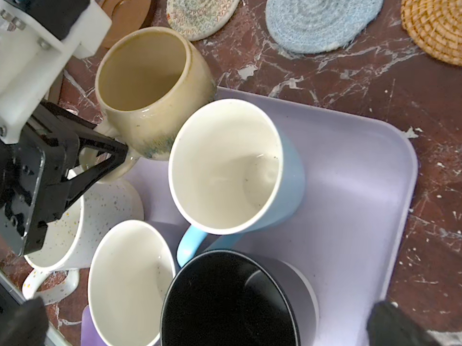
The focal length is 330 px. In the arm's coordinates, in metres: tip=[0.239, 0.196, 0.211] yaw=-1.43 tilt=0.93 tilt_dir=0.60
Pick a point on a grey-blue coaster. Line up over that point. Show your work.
Grey-blue coaster: at (325, 0)
Spot straight below the gripper: (328, 271)
Offset right in the picture ≈ 0.027 m
Offset up in the picture ≈ 0.227 m
Picture right, in the arm's axes = (cos(yaw), sin(yaw)) = (cos(-1.43), sin(-1.43)) = (0.140, -0.990)
Picture up, in the arm's axes = (-sin(yaw), cos(yaw)) = (0.990, 0.140)
Move = offset right * picture right + offset up * picture up = 0.027 * (0.140, -0.990) + 0.227 * (0.990, 0.140) = (0.229, 0.005) m
Goal = tip + move = (0.239, 0.196) + (0.229, 0.005) = (0.468, 0.201) m
Distance to move = sqrt(0.229^2 + 0.005^2) = 0.229 m
Already lined up (within 0.02 m)? 0.229 >= 0.02, so no
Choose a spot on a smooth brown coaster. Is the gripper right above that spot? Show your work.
Smooth brown coaster: at (126, 4)
Spot straight below the gripper: (328, 271)
Offset right in the picture ≈ -0.230 m
Offset up in the picture ≈ 0.325 m
Picture right, in the arm's axes = (cos(yaw), sin(yaw)) = (cos(-1.43), sin(-1.43)) = (0.140, -0.990)
Picture up, in the arm's axes = (-sin(yaw), cos(yaw)) = (0.990, 0.140)
Move = offset right * picture right + offset up * picture up = -0.230 * (0.140, -0.990) + 0.325 * (0.990, 0.140) = (0.290, 0.273) m
Goal = tip + move = (0.239, 0.196) + (0.290, 0.273) = (0.529, 0.469) m
Distance to move = sqrt(0.290^2 + 0.273^2) = 0.398 m
Lined up (within 0.02 m)? 0.398 >= 0.02, so no
